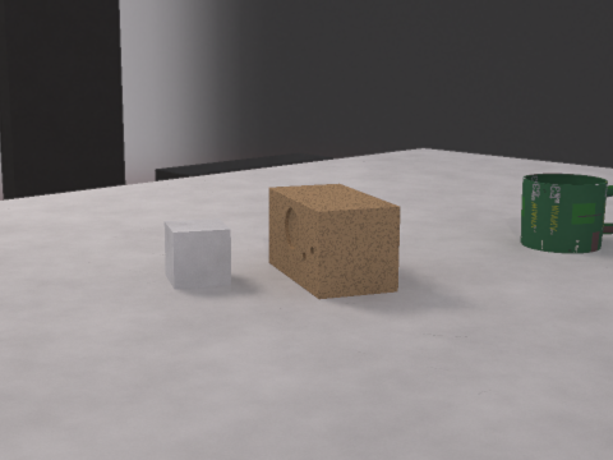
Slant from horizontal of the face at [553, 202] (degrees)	89
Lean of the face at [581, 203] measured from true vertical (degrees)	1
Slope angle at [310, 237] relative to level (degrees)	90
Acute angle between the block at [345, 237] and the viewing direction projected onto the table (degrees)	21
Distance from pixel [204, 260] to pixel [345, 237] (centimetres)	10.4
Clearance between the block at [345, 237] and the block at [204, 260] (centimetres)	4.4
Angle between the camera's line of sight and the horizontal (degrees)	12
